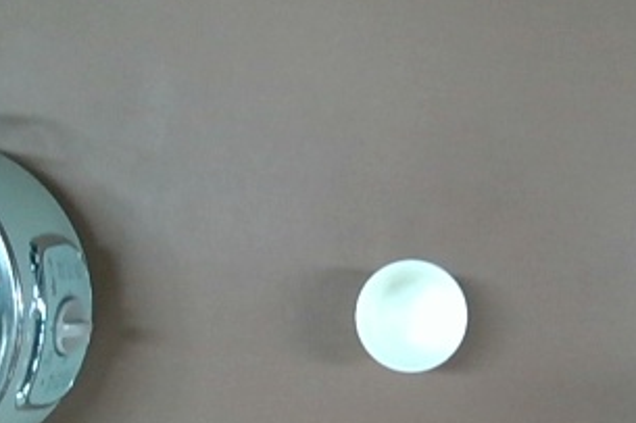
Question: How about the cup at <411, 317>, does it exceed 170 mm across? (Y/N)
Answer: N

